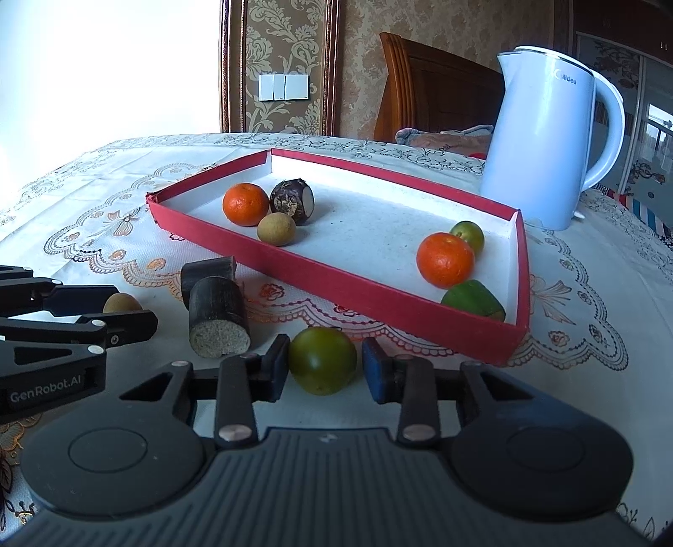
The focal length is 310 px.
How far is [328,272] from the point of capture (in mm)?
186

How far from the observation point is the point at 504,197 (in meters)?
0.361

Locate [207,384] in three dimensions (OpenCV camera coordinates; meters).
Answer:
(-0.036, 0.036, 0.085)

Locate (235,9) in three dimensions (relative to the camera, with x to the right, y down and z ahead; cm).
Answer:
(-27.4, -77.4, 67.7)

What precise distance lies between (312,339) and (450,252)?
0.414 ft

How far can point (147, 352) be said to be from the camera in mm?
160

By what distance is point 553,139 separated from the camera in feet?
0.946

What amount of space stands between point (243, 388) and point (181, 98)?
1009 millimetres

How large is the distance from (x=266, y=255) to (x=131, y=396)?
0.148 metres

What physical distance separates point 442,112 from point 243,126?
87.5 centimetres

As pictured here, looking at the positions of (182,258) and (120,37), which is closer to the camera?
(182,258)

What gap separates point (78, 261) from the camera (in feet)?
0.751

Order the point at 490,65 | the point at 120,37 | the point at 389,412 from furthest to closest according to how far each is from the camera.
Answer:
the point at 490,65 → the point at 120,37 → the point at 389,412

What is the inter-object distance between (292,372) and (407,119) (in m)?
1.218

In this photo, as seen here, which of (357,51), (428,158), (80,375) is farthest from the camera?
(357,51)

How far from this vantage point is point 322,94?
99.3cm

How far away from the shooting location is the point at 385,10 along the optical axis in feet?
3.122

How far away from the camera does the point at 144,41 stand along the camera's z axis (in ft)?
2.126

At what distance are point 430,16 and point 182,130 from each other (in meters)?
1.205

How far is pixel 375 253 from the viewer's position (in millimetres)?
255

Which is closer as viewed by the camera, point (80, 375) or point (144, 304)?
point (80, 375)

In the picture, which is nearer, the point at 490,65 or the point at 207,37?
the point at 207,37

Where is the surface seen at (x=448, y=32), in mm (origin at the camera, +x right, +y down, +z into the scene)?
(602, -1157, 1148)
